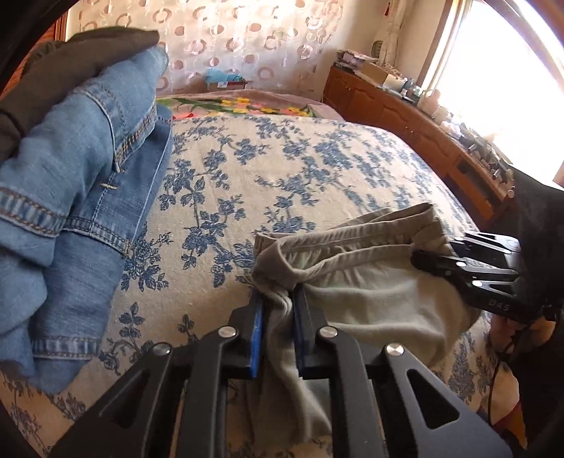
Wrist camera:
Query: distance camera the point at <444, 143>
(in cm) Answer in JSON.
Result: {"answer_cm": 94.8}
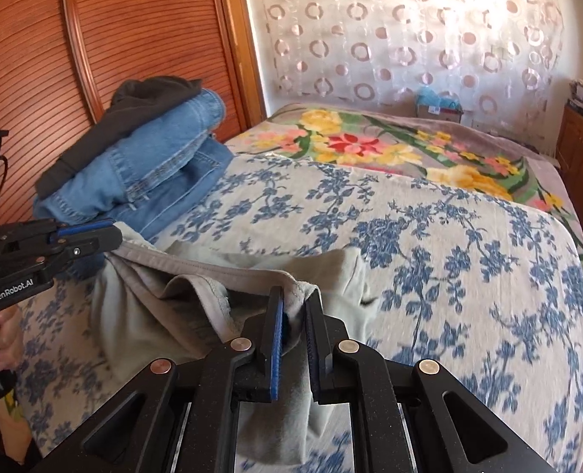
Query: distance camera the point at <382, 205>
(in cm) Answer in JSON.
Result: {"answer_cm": 25.5}
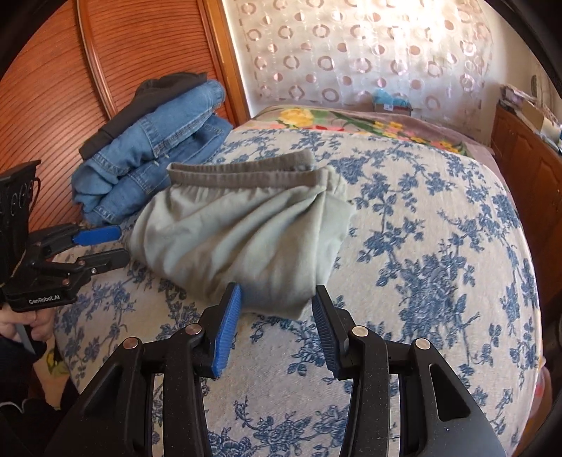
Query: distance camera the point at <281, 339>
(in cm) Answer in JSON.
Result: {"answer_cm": 12.9}
